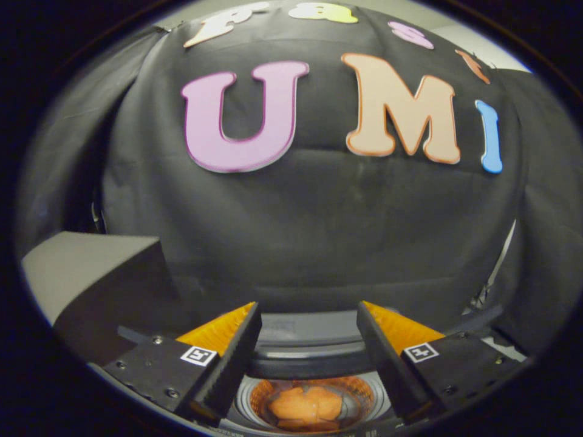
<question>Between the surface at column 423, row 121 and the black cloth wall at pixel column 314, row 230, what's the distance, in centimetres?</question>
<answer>39.9 centimetres</answer>
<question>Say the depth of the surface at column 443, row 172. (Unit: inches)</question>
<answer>14.9 inches</answer>
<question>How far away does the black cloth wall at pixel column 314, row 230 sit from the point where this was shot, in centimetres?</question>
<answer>43.5 centimetres</answer>
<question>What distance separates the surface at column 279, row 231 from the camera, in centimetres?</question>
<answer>44.0 centimetres</answer>
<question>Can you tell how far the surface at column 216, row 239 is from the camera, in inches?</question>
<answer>17.8 inches</answer>
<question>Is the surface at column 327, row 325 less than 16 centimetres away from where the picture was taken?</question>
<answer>no</answer>
